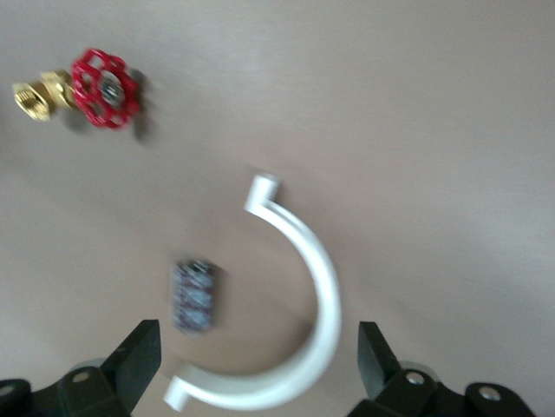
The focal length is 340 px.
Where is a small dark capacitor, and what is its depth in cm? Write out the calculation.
Pixel: (195, 296)
Opposite edges: (191, 333), (195, 259)
Apparent span = sqrt((195 - 191)^2 + (333 - 259)^2) = 74 px
True span ≈ 5.4 cm
Distance from the camera = focal length * true span / apparent span = 340 * 5.4 / 74 = 24.8 cm
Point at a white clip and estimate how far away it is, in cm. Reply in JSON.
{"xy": [321, 287], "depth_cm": 23.0}
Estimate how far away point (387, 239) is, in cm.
23.9
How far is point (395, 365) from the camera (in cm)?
11.6
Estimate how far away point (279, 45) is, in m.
0.228
